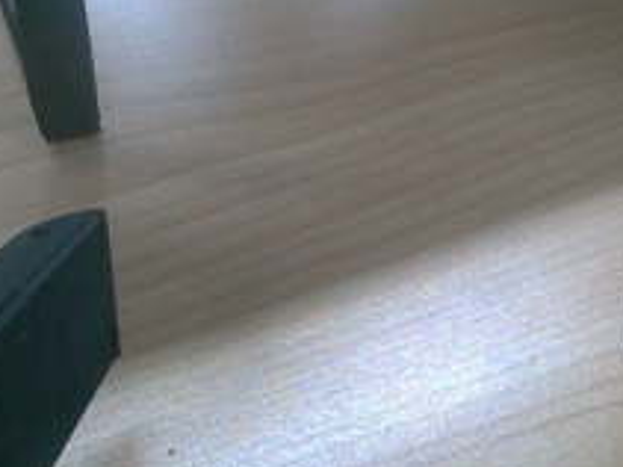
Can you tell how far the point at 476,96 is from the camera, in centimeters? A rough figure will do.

Estimated at 20 cm.

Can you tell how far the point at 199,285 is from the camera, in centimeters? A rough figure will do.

Estimated at 14 cm.

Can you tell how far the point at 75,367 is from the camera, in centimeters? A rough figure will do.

Estimated at 8 cm.

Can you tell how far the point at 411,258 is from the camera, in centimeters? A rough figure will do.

Estimated at 15 cm.

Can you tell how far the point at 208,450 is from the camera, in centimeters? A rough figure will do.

Estimated at 12 cm.

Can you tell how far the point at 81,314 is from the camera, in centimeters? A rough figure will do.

Estimated at 8 cm.

